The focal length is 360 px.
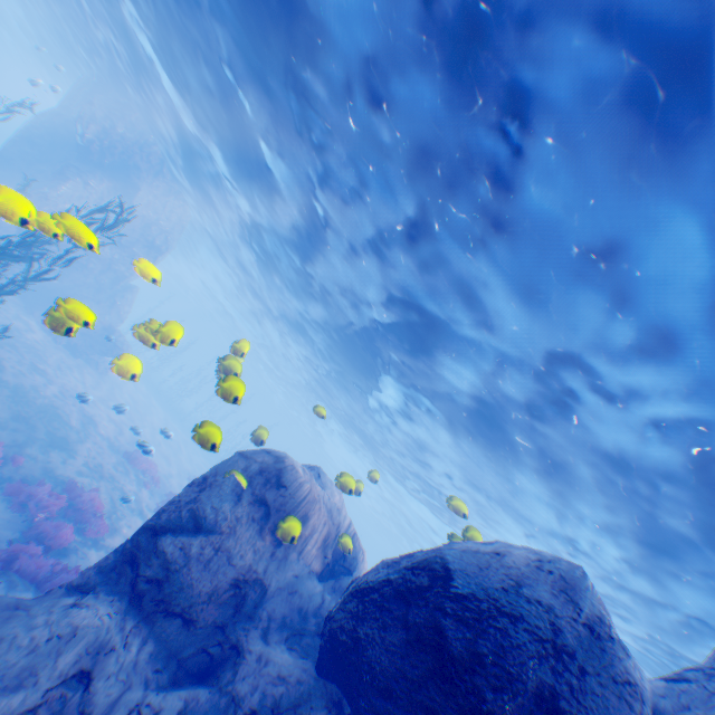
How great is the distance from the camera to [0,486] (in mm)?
11430

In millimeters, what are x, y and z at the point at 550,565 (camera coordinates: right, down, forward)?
(2790, 3017, 5176)

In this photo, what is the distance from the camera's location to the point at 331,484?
10.7 meters

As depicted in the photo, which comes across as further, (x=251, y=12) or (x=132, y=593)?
(x=251, y=12)

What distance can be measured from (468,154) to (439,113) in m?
1.00

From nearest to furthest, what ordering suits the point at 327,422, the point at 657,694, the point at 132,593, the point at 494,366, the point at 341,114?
1. the point at 657,694
2. the point at 132,593
3. the point at 341,114
4. the point at 494,366
5. the point at 327,422

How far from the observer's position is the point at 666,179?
16.9 ft

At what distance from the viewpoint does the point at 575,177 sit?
6043 millimetres

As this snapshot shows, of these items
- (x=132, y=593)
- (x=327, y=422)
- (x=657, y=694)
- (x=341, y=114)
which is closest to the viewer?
(x=657, y=694)

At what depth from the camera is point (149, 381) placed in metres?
42.8

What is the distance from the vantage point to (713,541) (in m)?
8.66

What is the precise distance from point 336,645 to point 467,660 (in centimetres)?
217

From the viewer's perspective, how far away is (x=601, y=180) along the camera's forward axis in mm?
5785

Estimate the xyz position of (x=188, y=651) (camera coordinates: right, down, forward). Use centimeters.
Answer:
(-301, 523, 635)

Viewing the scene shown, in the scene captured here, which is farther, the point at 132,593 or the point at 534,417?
the point at 534,417

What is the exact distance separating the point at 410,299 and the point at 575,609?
9278 mm

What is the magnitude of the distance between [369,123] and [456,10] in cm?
321

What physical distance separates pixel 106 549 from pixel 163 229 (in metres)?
23.4

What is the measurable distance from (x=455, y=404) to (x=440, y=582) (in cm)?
985

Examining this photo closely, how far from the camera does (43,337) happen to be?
70.5 feet

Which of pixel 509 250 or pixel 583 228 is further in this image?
pixel 509 250

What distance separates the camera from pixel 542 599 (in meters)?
4.69

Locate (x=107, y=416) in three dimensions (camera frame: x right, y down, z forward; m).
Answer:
(-15.15, 3.56, 21.69)
